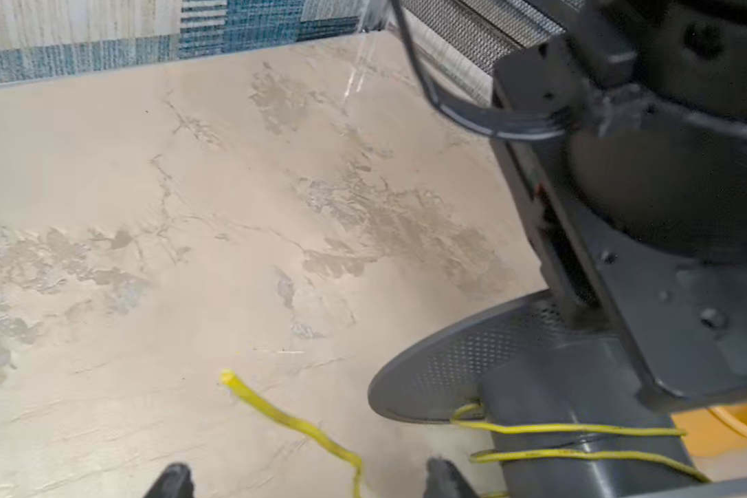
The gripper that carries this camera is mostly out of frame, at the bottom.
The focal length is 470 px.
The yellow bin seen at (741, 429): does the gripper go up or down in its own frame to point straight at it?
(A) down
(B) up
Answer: (A)
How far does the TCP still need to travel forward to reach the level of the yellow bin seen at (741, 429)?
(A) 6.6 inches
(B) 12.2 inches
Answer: (A)
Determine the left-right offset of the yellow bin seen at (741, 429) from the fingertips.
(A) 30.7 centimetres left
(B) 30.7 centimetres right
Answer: (B)
